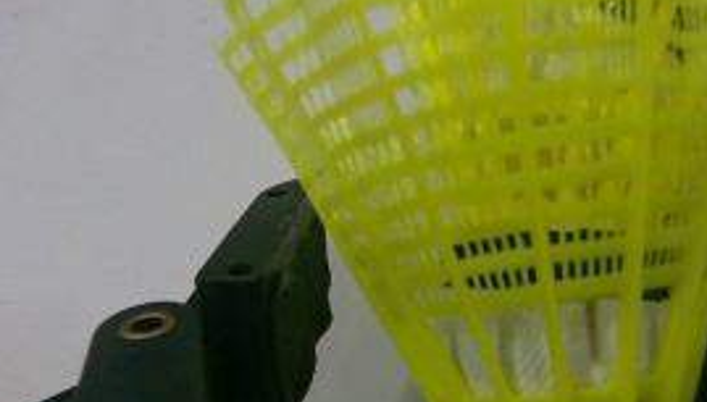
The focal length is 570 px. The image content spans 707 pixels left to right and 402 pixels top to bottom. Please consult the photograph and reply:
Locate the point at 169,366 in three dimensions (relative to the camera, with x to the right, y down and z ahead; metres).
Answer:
(-0.021, 0.020, 0.069)

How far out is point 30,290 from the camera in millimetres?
170

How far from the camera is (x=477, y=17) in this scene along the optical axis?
0.059 meters

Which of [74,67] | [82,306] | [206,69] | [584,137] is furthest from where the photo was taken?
[74,67]

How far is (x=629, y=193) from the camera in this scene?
5.8cm

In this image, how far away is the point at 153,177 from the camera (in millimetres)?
183

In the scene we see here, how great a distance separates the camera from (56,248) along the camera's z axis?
0.580ft

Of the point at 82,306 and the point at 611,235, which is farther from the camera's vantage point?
the point at 82,306

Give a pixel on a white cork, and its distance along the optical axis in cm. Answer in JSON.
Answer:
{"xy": [526, 356], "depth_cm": 6.4}

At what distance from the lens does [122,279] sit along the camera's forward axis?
163mm

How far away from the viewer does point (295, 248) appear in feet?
0.306

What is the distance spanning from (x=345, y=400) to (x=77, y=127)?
0.140 metres

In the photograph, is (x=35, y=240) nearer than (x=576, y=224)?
No

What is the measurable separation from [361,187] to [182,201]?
4.66 inches

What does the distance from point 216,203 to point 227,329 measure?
0.092m

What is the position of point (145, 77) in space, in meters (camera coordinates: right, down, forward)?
(-0.071, -0.043, 0.214)

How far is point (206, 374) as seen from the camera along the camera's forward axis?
71mm
